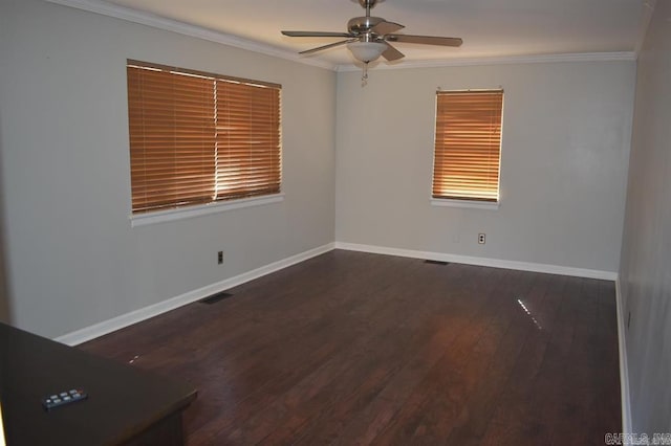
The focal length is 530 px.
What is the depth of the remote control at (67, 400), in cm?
130.4
